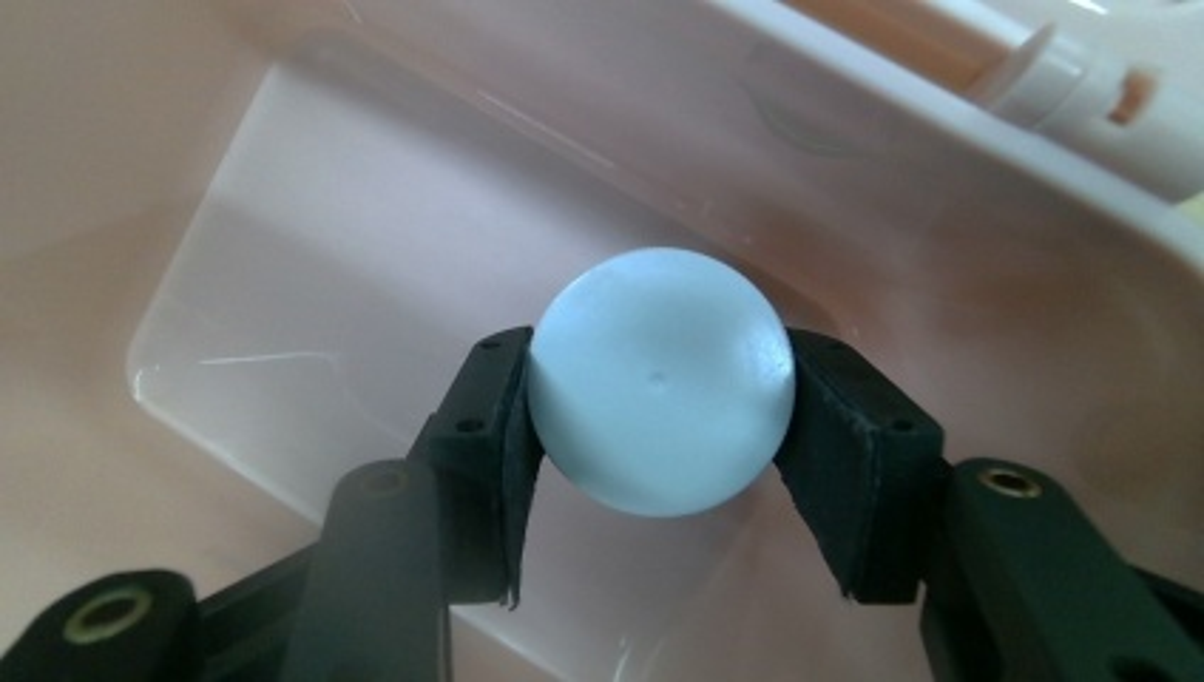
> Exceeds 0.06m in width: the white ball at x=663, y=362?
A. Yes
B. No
B
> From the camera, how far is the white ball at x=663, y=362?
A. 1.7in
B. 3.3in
B
